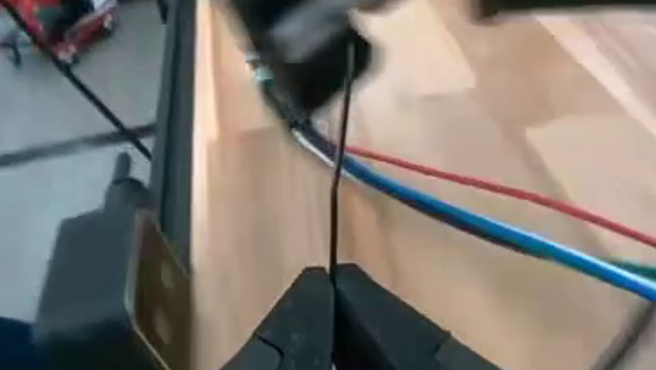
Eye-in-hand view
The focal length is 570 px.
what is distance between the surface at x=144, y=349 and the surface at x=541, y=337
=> 11.5 cm
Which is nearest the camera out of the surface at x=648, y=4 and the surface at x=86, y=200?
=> the surface at x=648, y=4
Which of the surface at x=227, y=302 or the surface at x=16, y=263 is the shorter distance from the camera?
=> the surface at x=227, y=302
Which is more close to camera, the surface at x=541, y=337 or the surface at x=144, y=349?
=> the surface at x=144, y=349
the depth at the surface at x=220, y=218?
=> 23.0 cm
